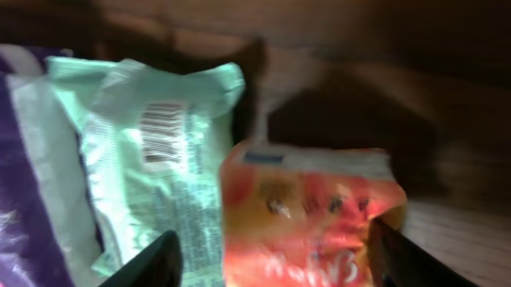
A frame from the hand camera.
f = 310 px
<question>Say how far the tool tip is from the teal packet near <150, 114>. Measure in centimetres. Roughly is fine. Spell it out.</question>
<answer>six centimetres</answer>
